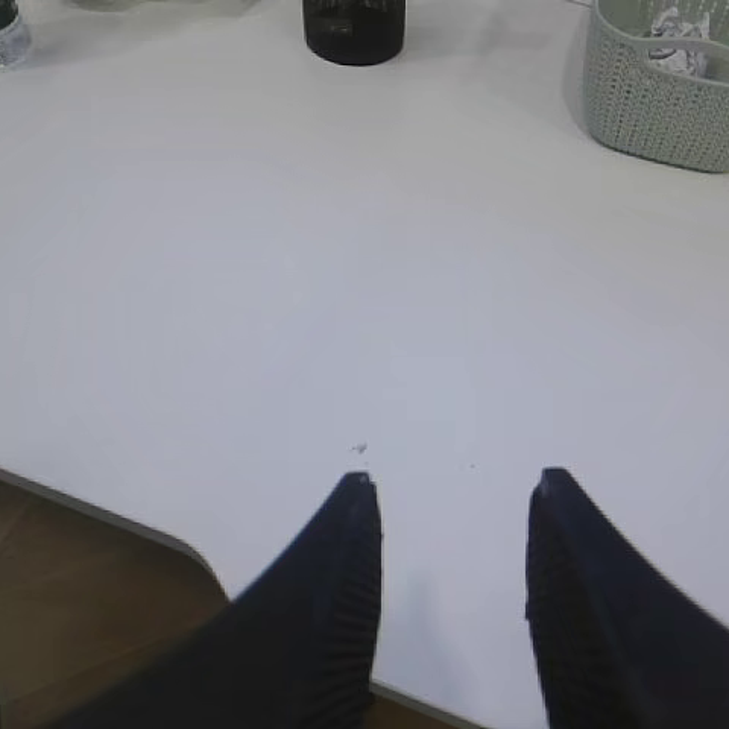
Input: So is the basket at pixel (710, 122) left of the fingers, or right of them?
Output: Right.
Input: After a 0.23m push forward along its pointing axis, is the end effector still shy of the basket? True or false?
Output: True.
